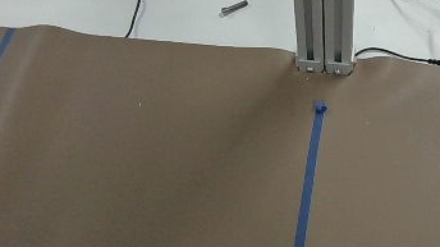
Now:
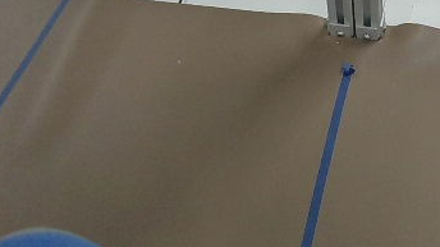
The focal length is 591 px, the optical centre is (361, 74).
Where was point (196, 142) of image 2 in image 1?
[165, 194]
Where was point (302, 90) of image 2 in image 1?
[274, 131]
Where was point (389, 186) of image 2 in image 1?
[371, 231]
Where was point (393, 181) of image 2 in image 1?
[374, 225]
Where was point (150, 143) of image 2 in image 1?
[115, 198]
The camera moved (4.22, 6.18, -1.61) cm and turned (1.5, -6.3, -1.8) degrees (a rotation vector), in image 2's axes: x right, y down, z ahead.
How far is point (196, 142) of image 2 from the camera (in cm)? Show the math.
Match in image 1: (165, 194)
Lens distortion: small
Without the rotation = (165, 194) rotated by (-1.5, 6.3, 1.8) degrees = (230, 201)
Shift in y = 201 − 142 = 59 px
Pixels from centre = 201 − 74 = 127 px
Depth = (focal length × move down − pixels from centre × move ahead) ÷ shift = (591 × 6.18 − 127 × (-1.61)) ÷ 59 = (3652.38 − (-204.47)) ÷ 59 = 3856.85 ÷ 59 = 65.4 cm
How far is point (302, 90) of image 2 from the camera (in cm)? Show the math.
Match in image 1: (274, 131)
Lens distortion: small
Without the rotation = (274, 131) rotated by (-1.5, 6.3, 1.8) degrees = (337, 144)
Shift in y = 144 − 90 = 54 px
Pixels from centre = 144 − 74 = 70 px
Depth = (focal length × move down − pixels from centre × move ahead) ÷ shift = (591 × 6.18 − 70 × (-1.61)) ÷ 54 = (3652.38 − (-112.7)) ÷ 54 = 3765.08 ÷ 54 = 69.7 cm
